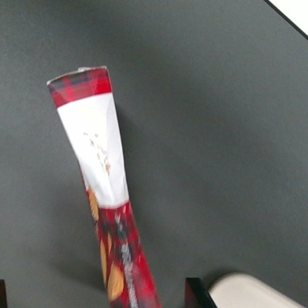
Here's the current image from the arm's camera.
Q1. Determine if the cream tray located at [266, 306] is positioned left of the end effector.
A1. No.

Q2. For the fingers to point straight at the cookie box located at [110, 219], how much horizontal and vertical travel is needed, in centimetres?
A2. Right 0.8 cm / up 1.9 cm.

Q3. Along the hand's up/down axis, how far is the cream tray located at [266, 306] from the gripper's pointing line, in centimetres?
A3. Down 11.1 cm.

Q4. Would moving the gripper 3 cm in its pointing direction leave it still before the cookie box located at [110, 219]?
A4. Yes.

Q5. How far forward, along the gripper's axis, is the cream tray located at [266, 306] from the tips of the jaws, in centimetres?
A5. About 15.4 cm.

